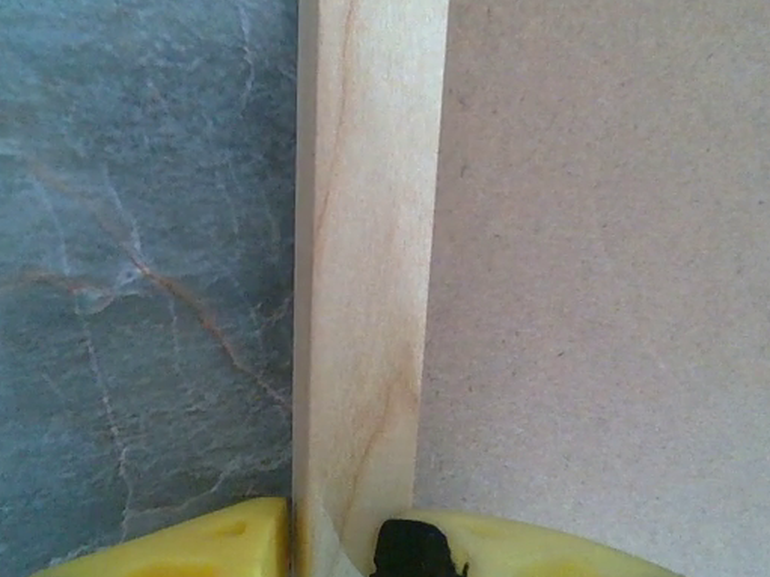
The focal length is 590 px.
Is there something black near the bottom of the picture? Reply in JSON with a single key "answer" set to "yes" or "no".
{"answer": "yes"}
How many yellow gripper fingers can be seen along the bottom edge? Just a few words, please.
Two yellow fingers
Which way, and how far, should the hand shift sideways to be centered on the board near (629, 246)? Round it.
right by 4 centimetres
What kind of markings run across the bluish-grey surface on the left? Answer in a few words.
Pale and rusty-brown veins
Depth reading at the board near (629, 246)? Round it.
10 centimetres
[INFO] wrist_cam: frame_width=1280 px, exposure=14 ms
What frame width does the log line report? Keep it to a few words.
1280 px
Would you say the end effector should go up or down, in its camera view, to point directly at the board near (629, 246)?
up
